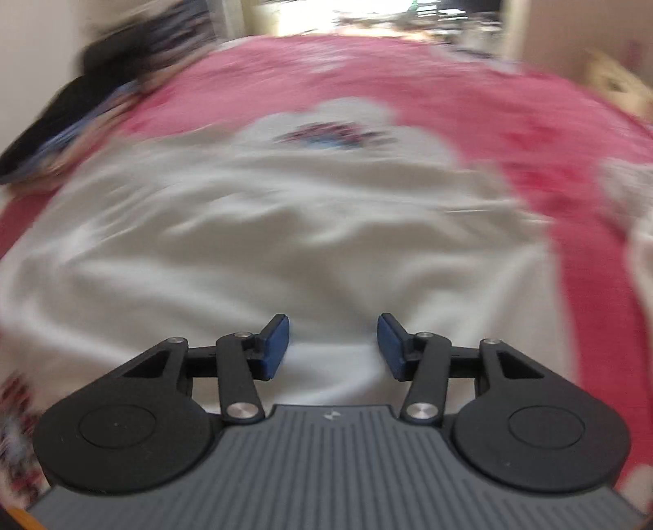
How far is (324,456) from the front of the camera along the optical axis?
0.150 feet

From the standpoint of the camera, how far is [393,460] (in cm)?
4.4

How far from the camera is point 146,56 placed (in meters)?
0.403

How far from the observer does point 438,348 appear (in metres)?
0.090

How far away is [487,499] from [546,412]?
27mm

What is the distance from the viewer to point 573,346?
0.562 feet

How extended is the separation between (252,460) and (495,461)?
4.5 centimetres

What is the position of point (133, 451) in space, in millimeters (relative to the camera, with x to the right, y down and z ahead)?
(-40, 39, 42)

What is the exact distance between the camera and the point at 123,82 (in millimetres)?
404

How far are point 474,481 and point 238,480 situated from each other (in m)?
0.042

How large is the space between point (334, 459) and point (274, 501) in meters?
0.013

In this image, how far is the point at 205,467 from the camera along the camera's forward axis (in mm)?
43

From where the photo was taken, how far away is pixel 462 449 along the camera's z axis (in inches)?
1.75

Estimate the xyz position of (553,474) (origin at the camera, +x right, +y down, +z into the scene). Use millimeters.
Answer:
(41, 40, 34)

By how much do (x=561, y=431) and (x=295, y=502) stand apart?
2.17 inches

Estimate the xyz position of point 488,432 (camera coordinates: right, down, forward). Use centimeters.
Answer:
(3.0, 3.4, 4.7)

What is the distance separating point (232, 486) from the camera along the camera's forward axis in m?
0.040
